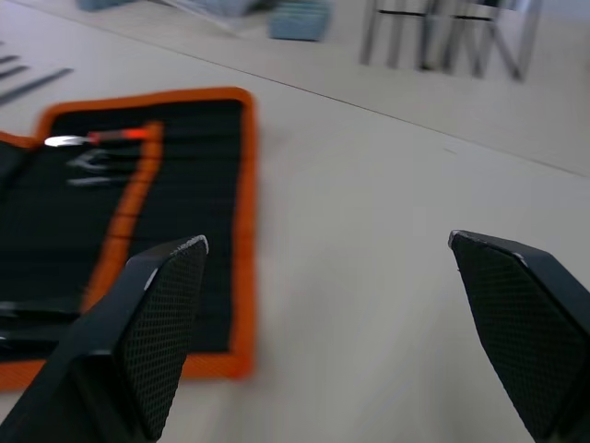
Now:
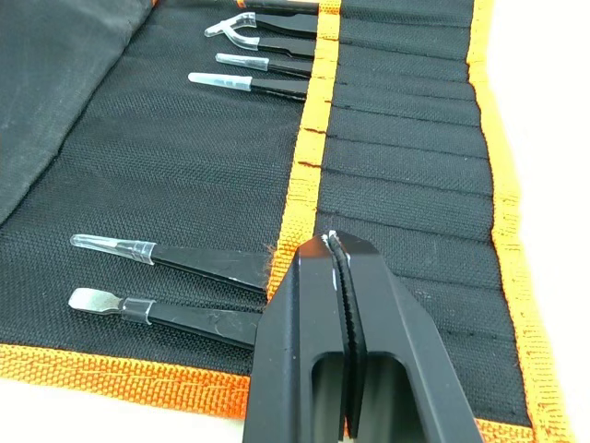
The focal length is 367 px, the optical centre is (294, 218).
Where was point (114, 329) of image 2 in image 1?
out of view
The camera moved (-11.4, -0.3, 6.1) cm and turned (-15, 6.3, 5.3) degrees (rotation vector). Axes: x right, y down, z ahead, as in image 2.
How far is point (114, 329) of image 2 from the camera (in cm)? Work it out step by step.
Same point in image 1: out of view, so can't triangulate
Depth ≈ 9.9 cm
